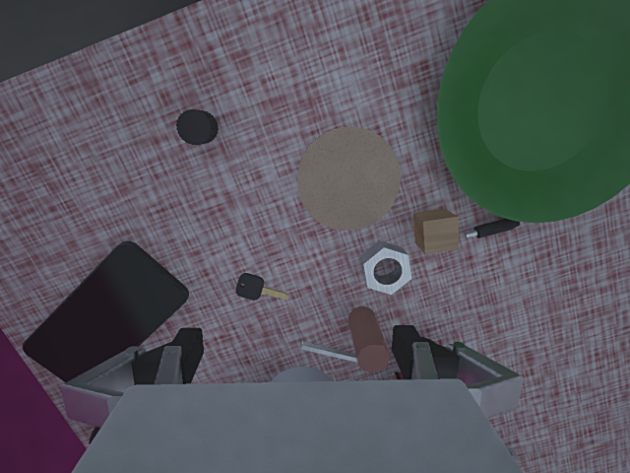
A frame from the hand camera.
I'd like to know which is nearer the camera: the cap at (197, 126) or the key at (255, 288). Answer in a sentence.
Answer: Pretty sure it's the cap.
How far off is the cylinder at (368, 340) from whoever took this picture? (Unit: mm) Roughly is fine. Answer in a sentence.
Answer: Its depth is about 288 millimeters.
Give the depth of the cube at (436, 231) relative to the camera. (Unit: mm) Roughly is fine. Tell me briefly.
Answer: 291 millimeters.
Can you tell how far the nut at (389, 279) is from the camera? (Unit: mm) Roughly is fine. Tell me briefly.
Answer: Close to 322 millimeters.
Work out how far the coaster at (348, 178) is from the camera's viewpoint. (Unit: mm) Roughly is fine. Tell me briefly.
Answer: 301 millimeters.
